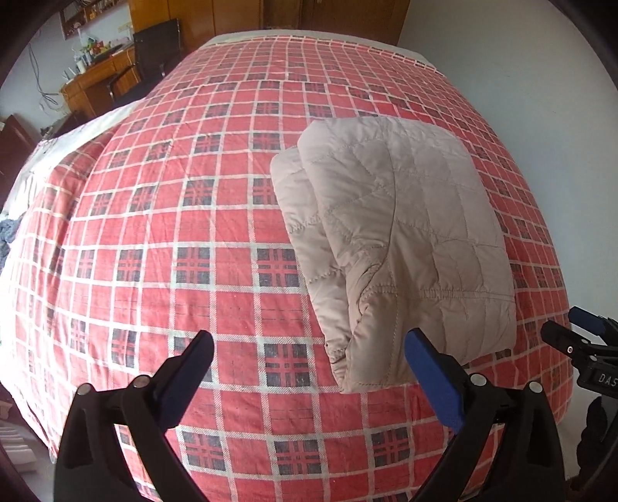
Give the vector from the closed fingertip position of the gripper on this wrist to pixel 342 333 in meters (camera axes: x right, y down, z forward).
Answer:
(0.026, 0.020, 0.044)

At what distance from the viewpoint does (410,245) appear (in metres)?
0.187

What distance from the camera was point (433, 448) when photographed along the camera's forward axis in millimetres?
188

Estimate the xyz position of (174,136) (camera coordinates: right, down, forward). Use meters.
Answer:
(-0.247, -0.232, 0.338)

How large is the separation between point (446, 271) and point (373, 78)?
0.601 m

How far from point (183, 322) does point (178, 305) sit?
0.020 meters

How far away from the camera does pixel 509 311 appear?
0.177m

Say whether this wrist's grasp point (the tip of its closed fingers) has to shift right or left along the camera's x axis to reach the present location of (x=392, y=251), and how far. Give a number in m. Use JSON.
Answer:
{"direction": "right", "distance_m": 0.066}

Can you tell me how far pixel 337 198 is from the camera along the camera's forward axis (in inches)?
7.48

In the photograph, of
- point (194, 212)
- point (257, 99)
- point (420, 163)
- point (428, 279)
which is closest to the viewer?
point (428, 279)

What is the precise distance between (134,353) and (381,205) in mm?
303

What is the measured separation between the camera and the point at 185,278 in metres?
0.240

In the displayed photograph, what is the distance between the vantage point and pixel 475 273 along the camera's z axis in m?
0.184

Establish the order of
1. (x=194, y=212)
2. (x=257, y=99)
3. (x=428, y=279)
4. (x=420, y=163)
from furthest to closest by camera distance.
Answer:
(x=257, y=99)
(x=194, y=212)
(x=420, y=163)
(x=428, y=279)

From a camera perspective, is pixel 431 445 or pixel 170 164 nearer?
pixel 431 445

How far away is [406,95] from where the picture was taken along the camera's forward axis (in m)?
0.475

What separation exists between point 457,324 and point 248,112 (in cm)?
46.4

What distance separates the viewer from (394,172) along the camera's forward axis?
0.688 ft

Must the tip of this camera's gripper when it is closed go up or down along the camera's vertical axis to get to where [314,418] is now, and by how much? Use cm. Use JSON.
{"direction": "down", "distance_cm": 11.9}

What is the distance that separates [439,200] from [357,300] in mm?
142

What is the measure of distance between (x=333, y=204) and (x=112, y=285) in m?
0.285

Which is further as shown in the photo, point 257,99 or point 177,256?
point 257,99

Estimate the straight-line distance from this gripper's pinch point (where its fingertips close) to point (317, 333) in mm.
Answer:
109

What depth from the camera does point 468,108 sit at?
53.5 centimetres

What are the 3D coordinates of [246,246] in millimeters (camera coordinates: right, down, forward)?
(-71, -18, 261)

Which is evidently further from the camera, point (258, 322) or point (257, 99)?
point (257, 99)

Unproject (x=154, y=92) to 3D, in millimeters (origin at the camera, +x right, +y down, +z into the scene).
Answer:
(-418, -460, 408)
